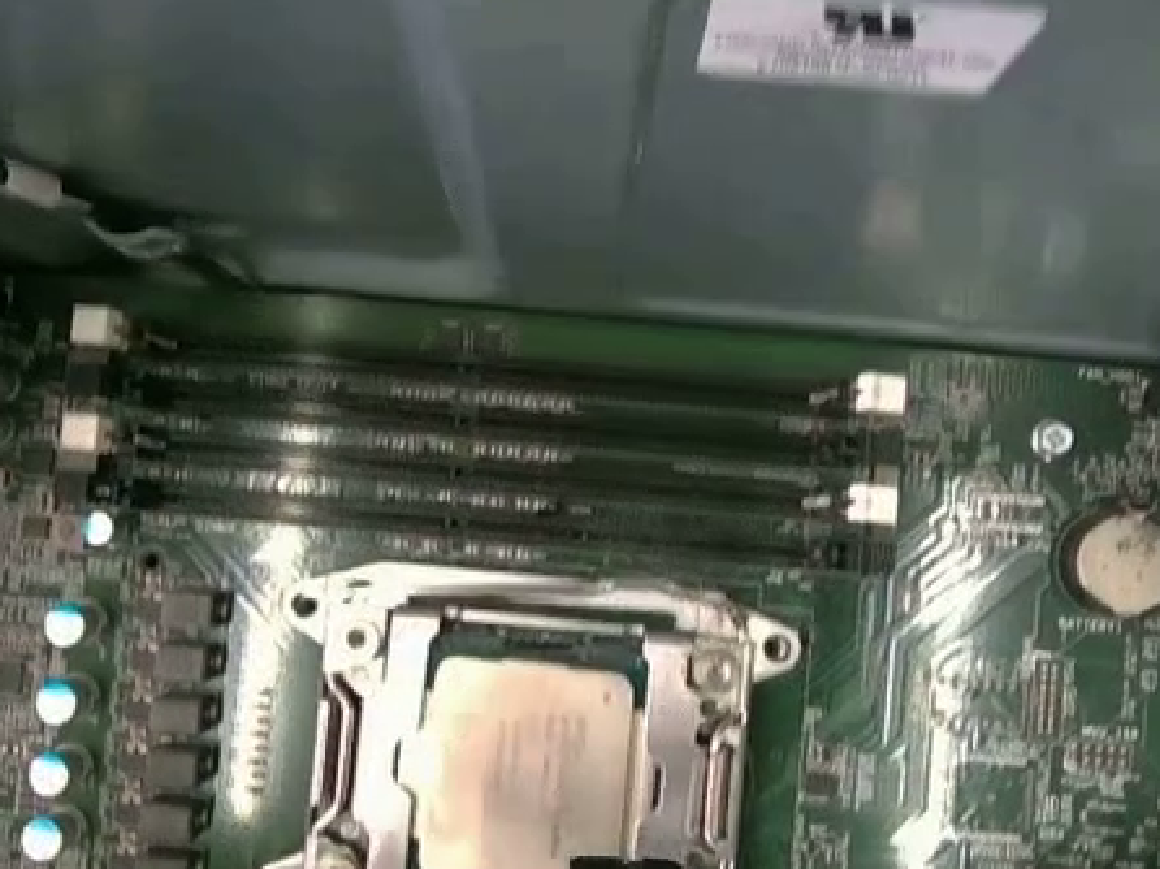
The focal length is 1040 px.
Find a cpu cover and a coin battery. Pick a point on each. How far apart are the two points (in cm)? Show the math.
Cpu cover: at (342, 755), depth ≈ 20.0 cm
Coin battery: at (1114, 560), depth ≈ 19.9 cm
Gap across the image ≈ 15.5 cm
Depth gap = 20.0 - 19.9 = 0.1 cm
Total distance = sqrt(gap across the image^2 + depth gap^2) = sqrt(15.5^2 + 0.1^2) = 15.5 cm
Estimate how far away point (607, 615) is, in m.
0.202
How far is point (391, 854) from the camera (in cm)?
19.7
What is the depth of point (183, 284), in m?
0.207
